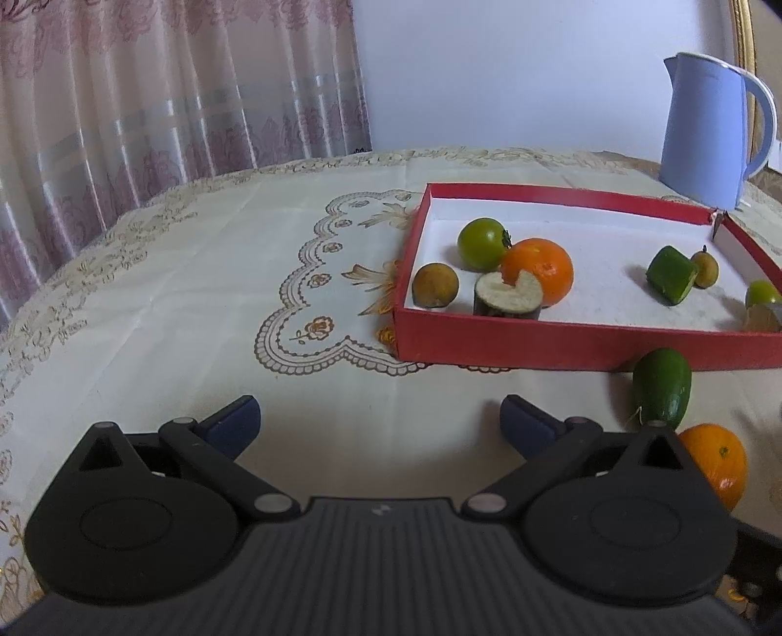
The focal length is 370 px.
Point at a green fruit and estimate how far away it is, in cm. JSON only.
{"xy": [484, 241], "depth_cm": 22.7}
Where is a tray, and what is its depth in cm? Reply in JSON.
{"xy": [609, 239], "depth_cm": 26.7}
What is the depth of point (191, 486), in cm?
6.0
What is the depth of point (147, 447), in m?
0.08
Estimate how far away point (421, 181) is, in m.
0.42
